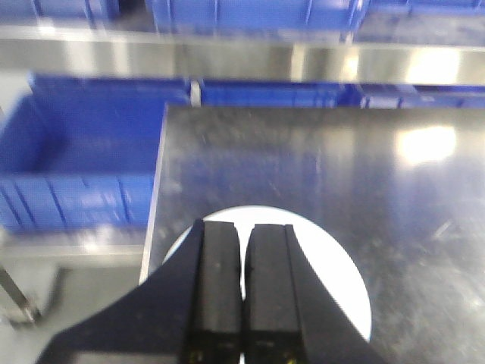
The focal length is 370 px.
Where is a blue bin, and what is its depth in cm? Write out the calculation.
Position in the image: (342, 15)
Endpoints: (154, 15), (364, 15)
Size in the image = 364 - 154 = 210 px
Actual size ≈ 30.8 cm
Depth = focal length * actual size / size in the image = 370 * 30.8 / 210 = 54.3 cm
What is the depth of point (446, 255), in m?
0.395
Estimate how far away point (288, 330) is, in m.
0.073
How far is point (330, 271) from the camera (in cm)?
36.9
